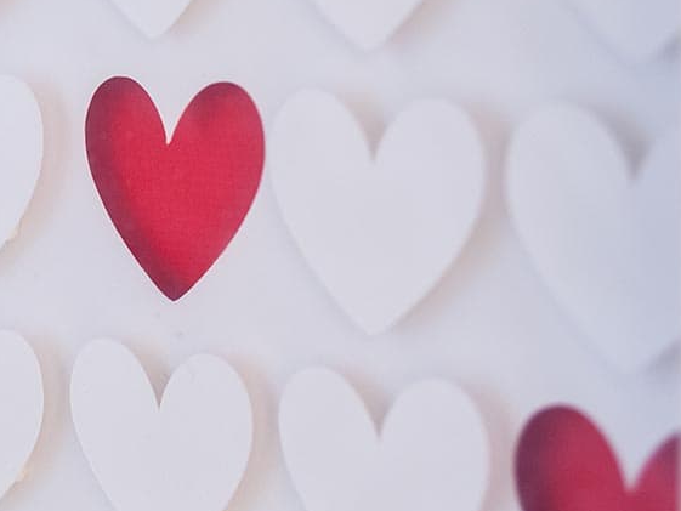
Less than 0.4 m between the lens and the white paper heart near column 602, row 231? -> yep
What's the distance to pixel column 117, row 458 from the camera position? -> ~0.275 m
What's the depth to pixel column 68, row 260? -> ~0.278 m
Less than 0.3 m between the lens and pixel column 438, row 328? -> yep
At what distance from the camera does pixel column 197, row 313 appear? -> ~0.269 m
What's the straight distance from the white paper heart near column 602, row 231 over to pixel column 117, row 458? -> ~0.074 m
